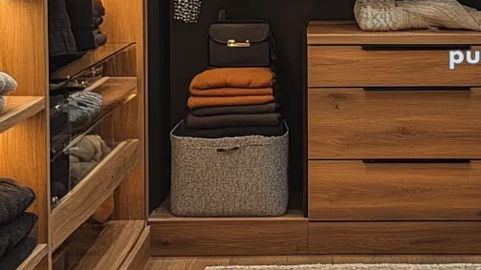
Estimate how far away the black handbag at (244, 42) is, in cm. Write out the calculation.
Opposite edges: (207, 43), (273, 43)
Real size ≈ 26.5 cm
Size in the image = 273 - 207 = 66 px
Focal length ≈ 1070 px
Depth = focal length * real size / size in the image = 1070 * 26.5 / 66 = 429.6 cm
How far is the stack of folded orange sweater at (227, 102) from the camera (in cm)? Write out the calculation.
Opposite edges: (184, 121), (282, 120)
Real size ≈ 38.6 cm
Size in the image = sqrt((282 - 184)^2 + (121 - 120)^2) = 98 px
Depth = focal length * real size / size in the image = 1070 * 38.6 / 98 = 421.4 cm
